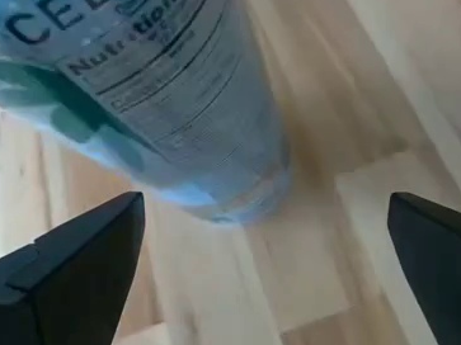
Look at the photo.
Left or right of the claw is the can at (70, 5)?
I'd say left.
